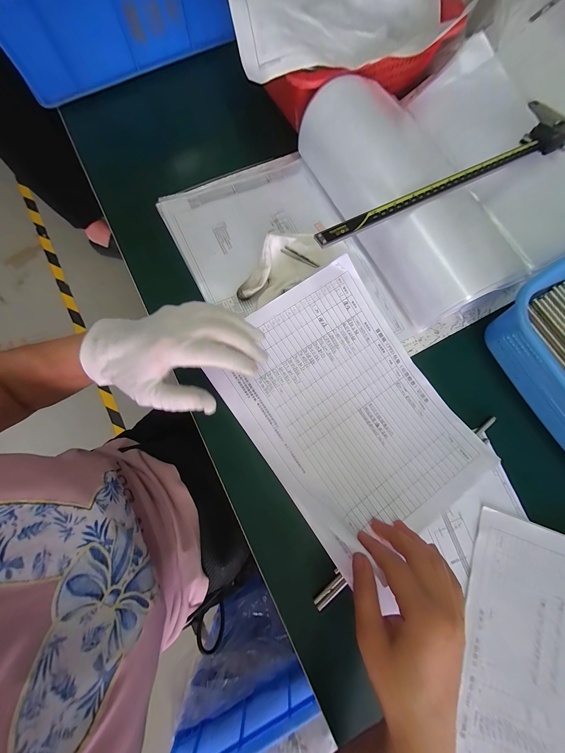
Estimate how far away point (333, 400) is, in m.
0.264
